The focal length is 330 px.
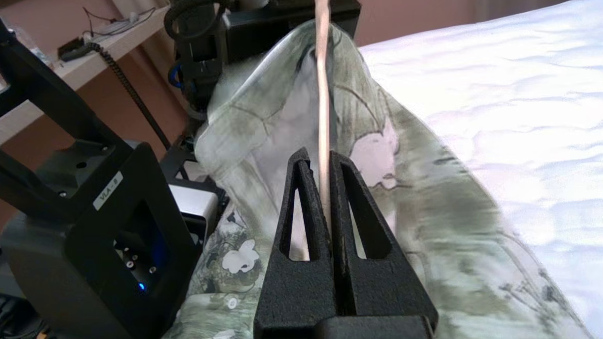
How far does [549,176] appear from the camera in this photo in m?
0.362

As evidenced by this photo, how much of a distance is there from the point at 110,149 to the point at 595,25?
0.760 metres

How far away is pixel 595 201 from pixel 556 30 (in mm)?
418

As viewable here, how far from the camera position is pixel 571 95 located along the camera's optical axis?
44.8 centimetres

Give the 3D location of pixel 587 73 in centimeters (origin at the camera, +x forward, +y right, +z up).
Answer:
(47.3, 41.3, 13.8)

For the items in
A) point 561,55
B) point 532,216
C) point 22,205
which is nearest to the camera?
point 22,205

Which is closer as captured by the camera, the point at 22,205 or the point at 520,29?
the point at 22,205

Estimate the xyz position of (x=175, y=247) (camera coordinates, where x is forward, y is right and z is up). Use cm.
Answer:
(41.5, -16.3, -10.1)

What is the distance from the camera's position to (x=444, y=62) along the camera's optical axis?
62.3 cm

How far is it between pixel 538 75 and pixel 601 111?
119 millimetres

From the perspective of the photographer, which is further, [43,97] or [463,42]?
[463,42]

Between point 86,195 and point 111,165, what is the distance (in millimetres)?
35

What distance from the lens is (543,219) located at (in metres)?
0.324

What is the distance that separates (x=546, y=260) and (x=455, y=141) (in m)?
0.206

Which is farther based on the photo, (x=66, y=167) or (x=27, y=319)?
(x=27, y=319)

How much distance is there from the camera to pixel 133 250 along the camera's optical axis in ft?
1.556

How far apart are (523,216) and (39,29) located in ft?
5.106

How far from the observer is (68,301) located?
1.003ft

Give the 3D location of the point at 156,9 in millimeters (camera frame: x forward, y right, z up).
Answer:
(1354, -612, 673)

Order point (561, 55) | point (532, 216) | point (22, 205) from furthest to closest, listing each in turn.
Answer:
1. point (561, 55)
2. point (532, 216)
3. point (22, 205)

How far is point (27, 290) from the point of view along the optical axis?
0.303 m

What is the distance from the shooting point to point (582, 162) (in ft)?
1.187

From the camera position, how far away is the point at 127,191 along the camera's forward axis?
0.303 m
